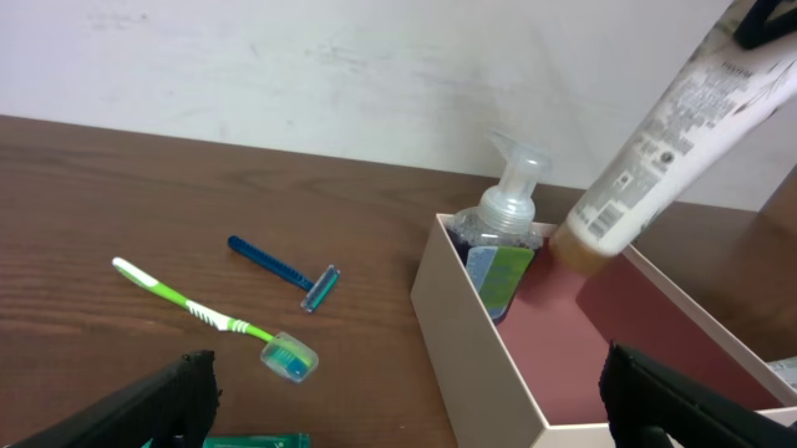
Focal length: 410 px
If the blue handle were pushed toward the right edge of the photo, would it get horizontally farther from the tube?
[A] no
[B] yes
A

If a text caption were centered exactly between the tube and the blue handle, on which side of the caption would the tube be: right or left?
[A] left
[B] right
B

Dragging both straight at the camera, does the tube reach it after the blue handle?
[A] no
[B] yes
A

